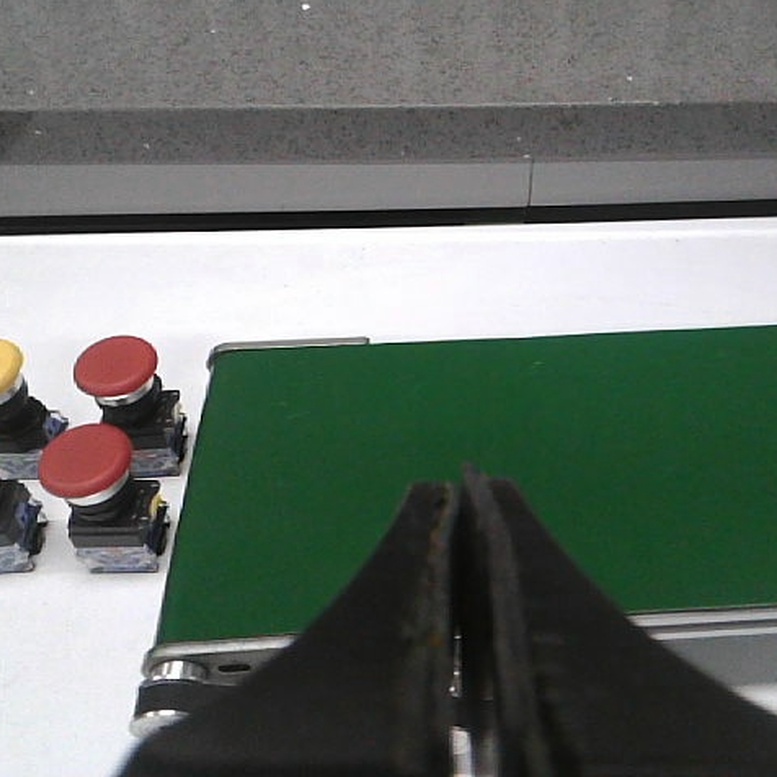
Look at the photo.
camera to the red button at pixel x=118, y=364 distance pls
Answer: 379 mm
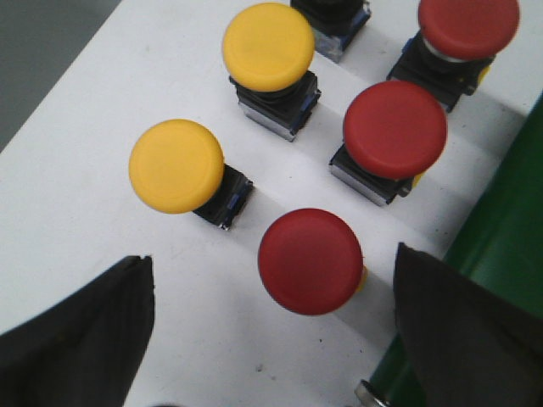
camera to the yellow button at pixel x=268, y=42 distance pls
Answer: 168 mm
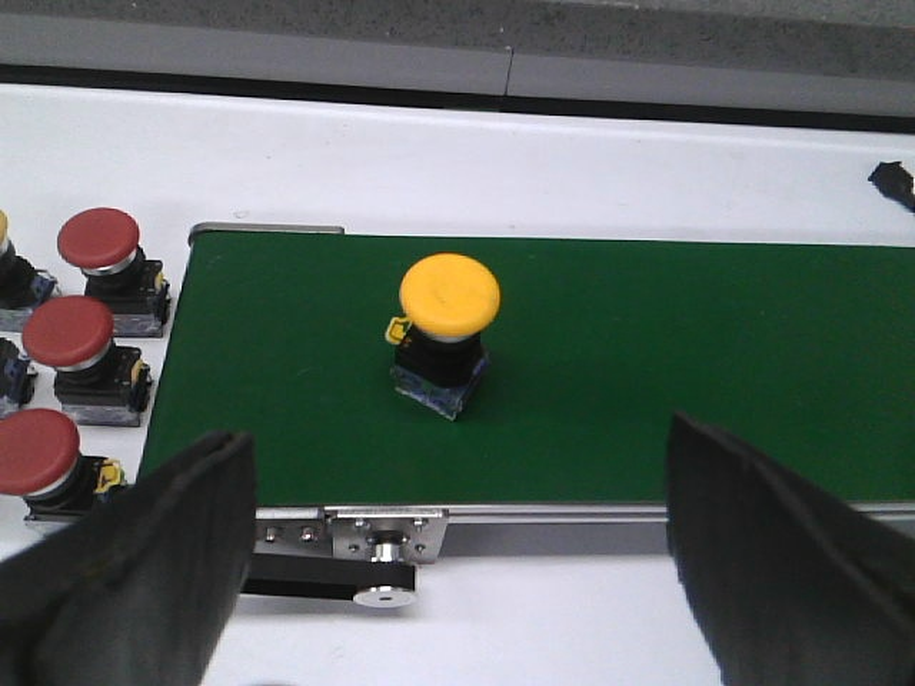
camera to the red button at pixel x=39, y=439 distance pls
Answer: 285 mm
